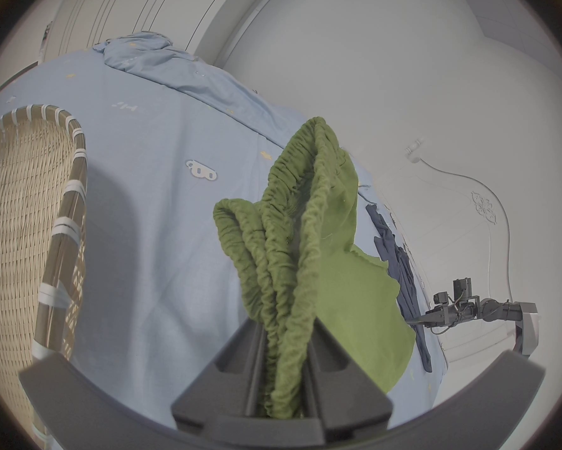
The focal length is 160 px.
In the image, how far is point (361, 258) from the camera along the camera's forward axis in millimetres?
339

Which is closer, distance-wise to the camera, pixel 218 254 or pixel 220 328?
pixel 220 328

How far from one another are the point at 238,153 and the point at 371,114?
1612 mm

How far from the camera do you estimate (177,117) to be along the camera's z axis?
0.827ft

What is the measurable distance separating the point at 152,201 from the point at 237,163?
17.5 cm

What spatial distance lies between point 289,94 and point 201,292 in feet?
5.089

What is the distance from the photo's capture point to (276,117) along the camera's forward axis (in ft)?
1.552

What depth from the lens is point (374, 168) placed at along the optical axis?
1267mm

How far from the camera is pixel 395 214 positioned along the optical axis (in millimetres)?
1008

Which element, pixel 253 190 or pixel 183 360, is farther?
pixel 253 190

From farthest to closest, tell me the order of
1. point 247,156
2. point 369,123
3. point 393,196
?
1. point 369,123
2. point 393,196
3. point 247,156

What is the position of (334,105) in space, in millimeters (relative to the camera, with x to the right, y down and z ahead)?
(472, -1062, 1211)

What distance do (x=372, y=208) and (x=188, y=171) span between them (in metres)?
0.758

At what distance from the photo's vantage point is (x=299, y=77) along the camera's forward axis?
40.73 inches

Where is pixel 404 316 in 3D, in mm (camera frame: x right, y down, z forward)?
(365, 268, 367)

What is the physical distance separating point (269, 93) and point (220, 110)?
1.106 m

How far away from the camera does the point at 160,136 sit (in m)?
0.203

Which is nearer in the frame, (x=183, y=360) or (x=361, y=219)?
(x=183, y=360)

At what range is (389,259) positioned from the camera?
0.510 meters

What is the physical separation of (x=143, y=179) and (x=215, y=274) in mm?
143

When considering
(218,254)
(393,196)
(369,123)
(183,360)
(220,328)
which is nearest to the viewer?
(183,360)

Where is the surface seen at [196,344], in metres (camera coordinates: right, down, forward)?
(-0.072, 0.101, 0.109)

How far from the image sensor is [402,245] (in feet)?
2.715
